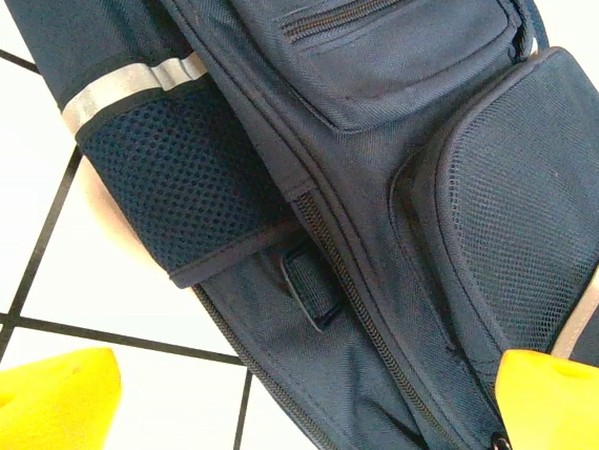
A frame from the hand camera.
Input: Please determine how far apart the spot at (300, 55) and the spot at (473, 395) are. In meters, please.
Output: 0.145 m
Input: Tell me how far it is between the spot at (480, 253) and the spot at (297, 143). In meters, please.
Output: 0.079 m
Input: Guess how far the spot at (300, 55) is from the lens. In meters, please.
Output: 0.146 m
